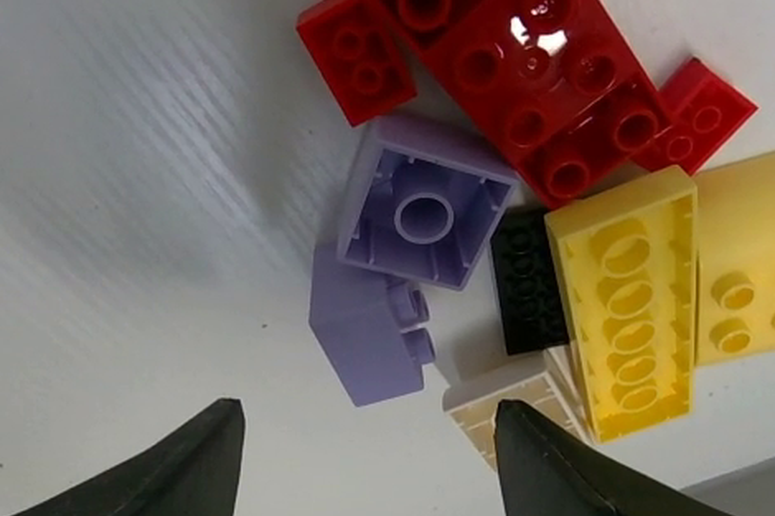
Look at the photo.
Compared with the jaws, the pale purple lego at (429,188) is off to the right.
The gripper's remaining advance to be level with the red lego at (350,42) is 2 inches.
